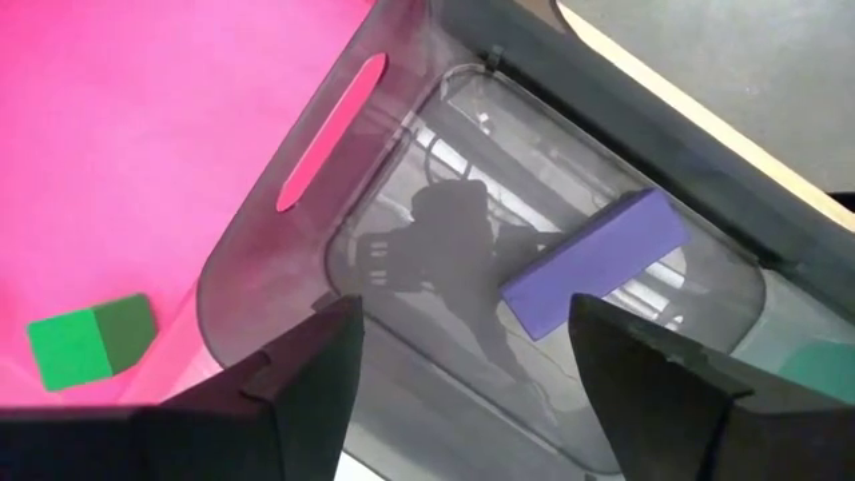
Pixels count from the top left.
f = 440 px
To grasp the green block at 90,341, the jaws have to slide left.
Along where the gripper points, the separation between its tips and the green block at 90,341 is 2.1 in.
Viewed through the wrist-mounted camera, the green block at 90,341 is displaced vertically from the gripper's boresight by 1.7 in down.
